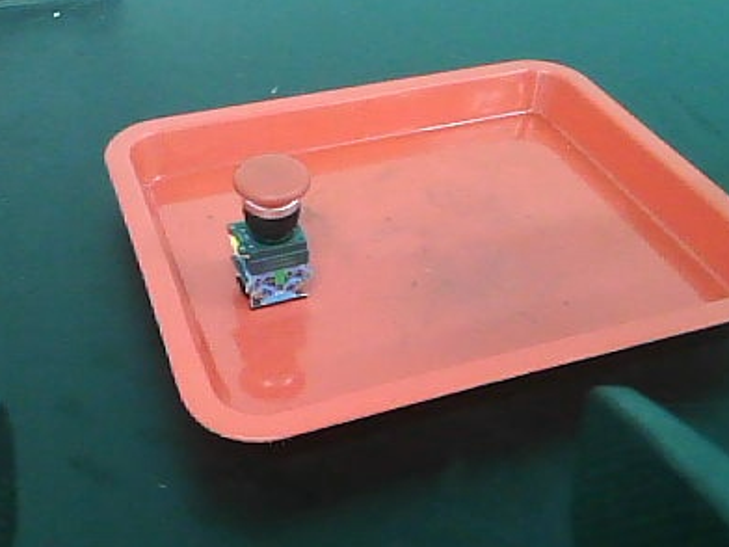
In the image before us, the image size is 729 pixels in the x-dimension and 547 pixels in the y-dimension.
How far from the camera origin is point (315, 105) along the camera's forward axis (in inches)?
23.41

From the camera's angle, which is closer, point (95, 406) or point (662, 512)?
point (662, 512)

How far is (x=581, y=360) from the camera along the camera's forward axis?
0.48m

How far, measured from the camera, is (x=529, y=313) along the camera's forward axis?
49.8cm

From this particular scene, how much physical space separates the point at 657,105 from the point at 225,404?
1.358 feet

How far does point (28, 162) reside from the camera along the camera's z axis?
58.0cm

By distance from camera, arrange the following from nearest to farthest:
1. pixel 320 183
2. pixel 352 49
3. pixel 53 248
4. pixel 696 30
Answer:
pixel 53 248
pixel 320 183
pixel 352 49
pixel 696 30

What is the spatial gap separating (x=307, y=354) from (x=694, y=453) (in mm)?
369

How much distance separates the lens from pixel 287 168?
0.46 metres

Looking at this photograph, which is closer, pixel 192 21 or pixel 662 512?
pixel 662 512

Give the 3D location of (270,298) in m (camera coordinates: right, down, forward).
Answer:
(-0.050, 0.013, 0.487)

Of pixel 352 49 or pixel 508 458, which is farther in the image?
pixel 352 49

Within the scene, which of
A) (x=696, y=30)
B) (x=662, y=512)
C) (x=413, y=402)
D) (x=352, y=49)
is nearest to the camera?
(x=662, y=512)

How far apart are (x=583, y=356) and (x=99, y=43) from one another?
18.24 inches

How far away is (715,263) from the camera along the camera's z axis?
532 millimetres

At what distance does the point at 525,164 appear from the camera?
23.91 inches

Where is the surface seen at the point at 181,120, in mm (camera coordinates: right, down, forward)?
(-115, -97, 569)

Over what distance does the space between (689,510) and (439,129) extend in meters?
0.55

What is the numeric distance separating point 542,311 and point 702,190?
0.13 meters

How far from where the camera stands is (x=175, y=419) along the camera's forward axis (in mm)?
431

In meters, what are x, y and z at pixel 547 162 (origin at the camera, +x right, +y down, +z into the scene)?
(0.120, -0.073, 0.611)

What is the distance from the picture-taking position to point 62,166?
57.8cm

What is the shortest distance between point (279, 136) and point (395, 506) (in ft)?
0.90
